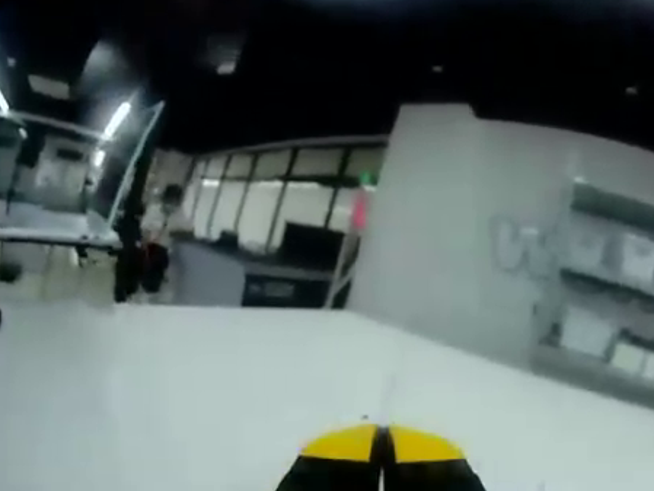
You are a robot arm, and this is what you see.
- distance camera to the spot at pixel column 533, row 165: 222.9 cm.
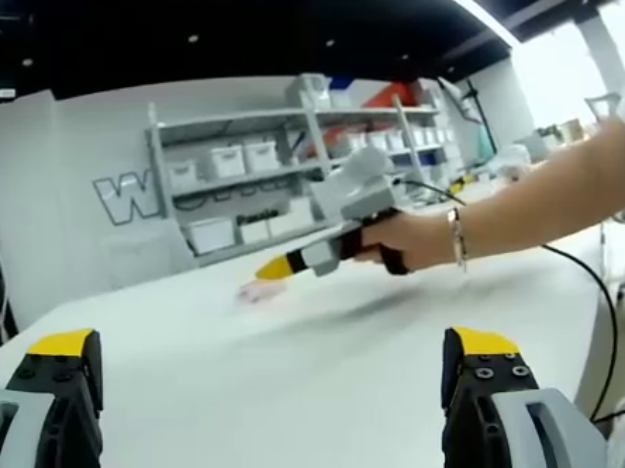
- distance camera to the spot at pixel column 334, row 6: 241.7 cm.
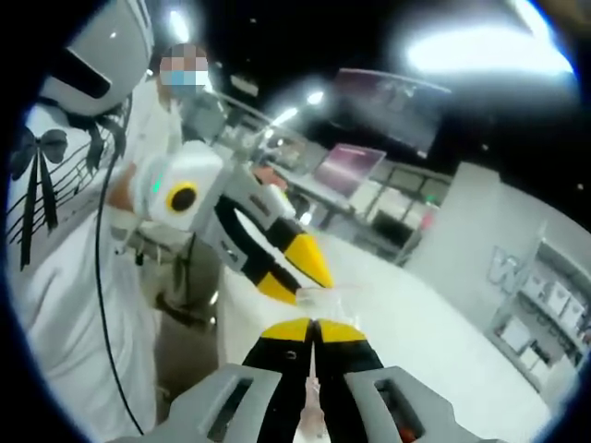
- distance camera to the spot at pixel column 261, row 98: 345.8 cm.
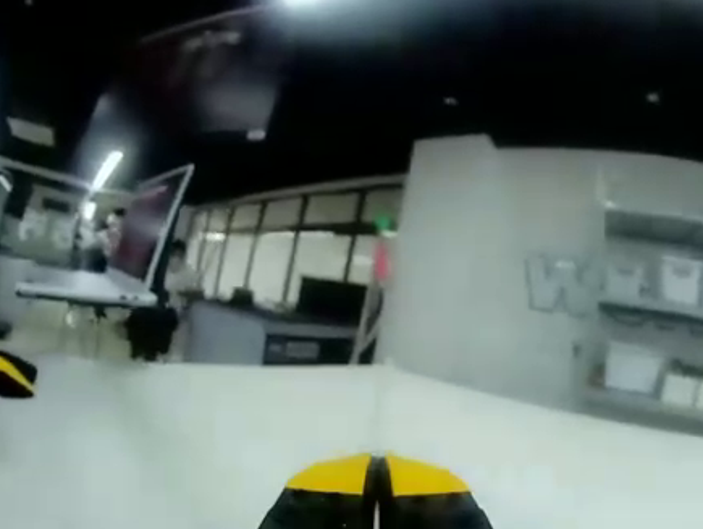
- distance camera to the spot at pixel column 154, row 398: 42.3 cm.
